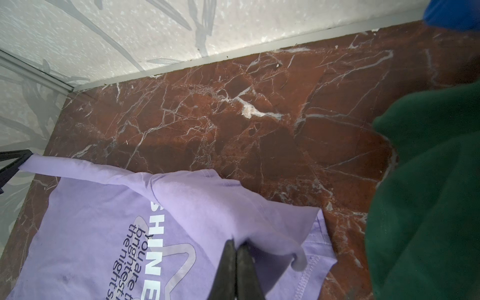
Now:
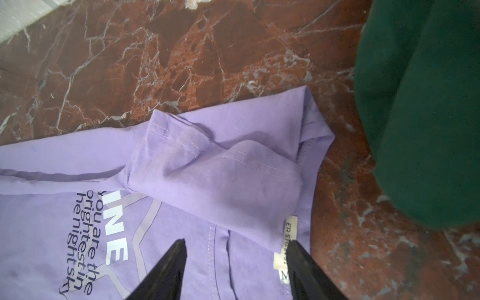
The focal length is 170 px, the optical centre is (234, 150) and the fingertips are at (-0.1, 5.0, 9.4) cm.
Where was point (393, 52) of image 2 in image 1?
[396, 232]
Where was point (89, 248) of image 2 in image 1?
[129, 280]
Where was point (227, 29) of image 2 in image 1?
[271, 144]
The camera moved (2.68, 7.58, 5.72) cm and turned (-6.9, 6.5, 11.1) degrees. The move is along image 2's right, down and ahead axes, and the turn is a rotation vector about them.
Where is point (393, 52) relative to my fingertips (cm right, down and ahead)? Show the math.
In image 1: (396, 232)
Lens distortion: small, but non-square pixels can throw off triangulation
Depth by eye ≈ 10.8 cm
Right of the camera ≈ 10.2 cm
Down from the camera ≈ -5.9 cm
From the fingertips = (right, down, depth) − fingertips = (10.2, -5.9, 10.8) − (-0.1, 5.0, 9.4) = (10.3, -10.9, 1.4) cm
If I closed now, would that point be between the fingertips? no
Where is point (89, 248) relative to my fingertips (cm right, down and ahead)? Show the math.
In image 1: (129, 280)
Lens distortion: small
With the camera's turn undone = (129, 280) rotated by (6.9, -6.5, -11.1) degrees = (137, 276)
Shift in x = 137 − 89 = 48 px
Pixels from centre = 137 − 234 = -97 px
Depth = (focal length × move right − pixels from centre × move ahead) / shift = (170 × 2.68 − (-97) × 5.72) / 48 = (455.6 − (-554.84)) / 48 = 1010.44 / 48 = 21.1 cm
Right of the camera ≈ -18.1 cm
Down from the camera ≈ 11.5 cm
From the fingertips = (right, down, depth) − fingertips = (-18.1, 11.5, 21.1) − (-0.1, 5.0, 9.4) = (-18.0, 6.5, 11.7) cm
If I closed now, would that point be between the fingertips? no
